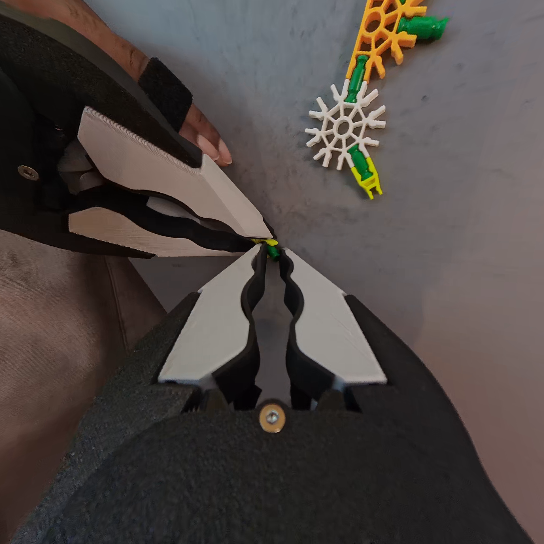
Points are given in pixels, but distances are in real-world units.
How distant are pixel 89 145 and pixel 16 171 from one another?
0.029 metres

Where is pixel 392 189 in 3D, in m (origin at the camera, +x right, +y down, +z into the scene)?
(0.063, -0.043, 0.119)

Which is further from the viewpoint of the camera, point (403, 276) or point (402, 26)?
point (403, 276)

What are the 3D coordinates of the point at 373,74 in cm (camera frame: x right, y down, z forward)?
(4.7, -9.2, 10.6)

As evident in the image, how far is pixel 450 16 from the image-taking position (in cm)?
9.0

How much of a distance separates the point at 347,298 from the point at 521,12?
0.401 ft

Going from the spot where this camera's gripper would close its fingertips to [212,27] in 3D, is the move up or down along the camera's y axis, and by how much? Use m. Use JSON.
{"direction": "up", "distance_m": 0.120}

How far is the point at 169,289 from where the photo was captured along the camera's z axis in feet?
0.713

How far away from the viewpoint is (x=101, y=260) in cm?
21.3

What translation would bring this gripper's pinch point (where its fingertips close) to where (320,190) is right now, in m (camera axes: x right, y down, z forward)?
(0.028, -0.033, -0.020)

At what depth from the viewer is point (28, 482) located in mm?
145

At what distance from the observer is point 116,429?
0.175ft

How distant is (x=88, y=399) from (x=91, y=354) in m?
0.032

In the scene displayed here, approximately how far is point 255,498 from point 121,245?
5.05 inches

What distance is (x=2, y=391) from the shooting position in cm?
14.6

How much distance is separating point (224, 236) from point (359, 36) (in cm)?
11.4

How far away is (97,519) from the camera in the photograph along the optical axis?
0.038m

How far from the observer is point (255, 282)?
103 millimetres

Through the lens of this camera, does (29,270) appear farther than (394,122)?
Yes

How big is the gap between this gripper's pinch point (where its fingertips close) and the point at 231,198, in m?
0.048

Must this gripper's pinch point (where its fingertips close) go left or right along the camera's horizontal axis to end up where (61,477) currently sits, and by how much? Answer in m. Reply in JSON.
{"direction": "left", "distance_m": 0.042}

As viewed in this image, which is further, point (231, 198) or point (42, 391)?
point (42, 391)

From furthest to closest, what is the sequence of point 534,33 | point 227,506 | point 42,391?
point 42,391 → point 534,33 → point 227,506

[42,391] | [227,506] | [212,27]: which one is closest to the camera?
[227,506]

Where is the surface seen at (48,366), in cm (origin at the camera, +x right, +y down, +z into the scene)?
(-16.0, 6.7, 16.3)

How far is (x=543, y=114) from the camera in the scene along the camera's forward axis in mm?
90

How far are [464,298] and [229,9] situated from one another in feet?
0.647
